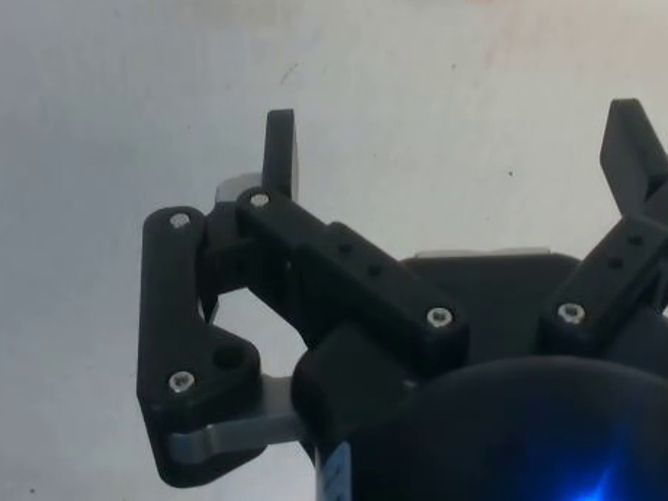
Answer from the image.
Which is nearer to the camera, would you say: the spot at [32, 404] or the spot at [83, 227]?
the spot at [83, 227]

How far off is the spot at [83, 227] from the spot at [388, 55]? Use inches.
7.5 inches

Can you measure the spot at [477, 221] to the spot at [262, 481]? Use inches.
11.1 inches

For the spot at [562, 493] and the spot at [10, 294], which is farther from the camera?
the spot at [10, 294]

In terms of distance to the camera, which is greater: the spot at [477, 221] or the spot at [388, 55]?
the spot at [477, 221]

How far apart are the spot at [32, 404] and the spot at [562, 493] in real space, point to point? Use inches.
20.8 inches

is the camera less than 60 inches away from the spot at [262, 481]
yes

